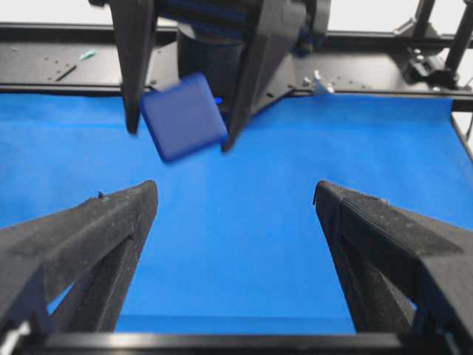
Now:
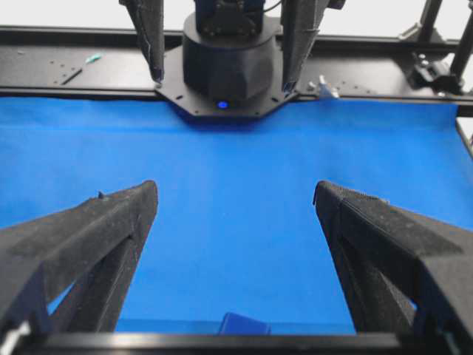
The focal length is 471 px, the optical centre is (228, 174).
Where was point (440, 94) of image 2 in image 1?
[435, 88]
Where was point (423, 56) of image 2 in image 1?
[418, 51]
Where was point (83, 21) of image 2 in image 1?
[77, 17]
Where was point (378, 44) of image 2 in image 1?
[373, 38]
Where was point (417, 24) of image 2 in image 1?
[412, 19]
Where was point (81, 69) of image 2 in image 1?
[76, 65]
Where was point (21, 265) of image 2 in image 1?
on the gripper
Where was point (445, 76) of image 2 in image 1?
[440, 71]
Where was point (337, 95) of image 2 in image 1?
[332, 90]
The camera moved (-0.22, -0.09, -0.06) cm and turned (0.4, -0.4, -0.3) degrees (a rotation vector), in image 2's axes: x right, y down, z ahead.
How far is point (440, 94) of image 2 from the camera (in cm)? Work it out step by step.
Same point in image 1: (435, 88)
Lens distortion: small
Corrected for the turn = (435, 88) rotated by (-0.4, 0.4, 0.3) degrees = (439, 92)
Shift in y = 92 - 94 = -2 px, too small to triangulate
Estimated depth ≈ 67.8 cm
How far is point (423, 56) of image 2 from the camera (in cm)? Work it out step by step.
Same point in image 1: (418, 51)
Lens distortion: small
Corrected for the turn = (418, 51) rotated by (-0.4, 0.4, 0.3) degrees = (422, 55)
Shift in x = 422 - 423 = -1 px, too small to triangulate
Estimated depth ≈ 75.2 cm
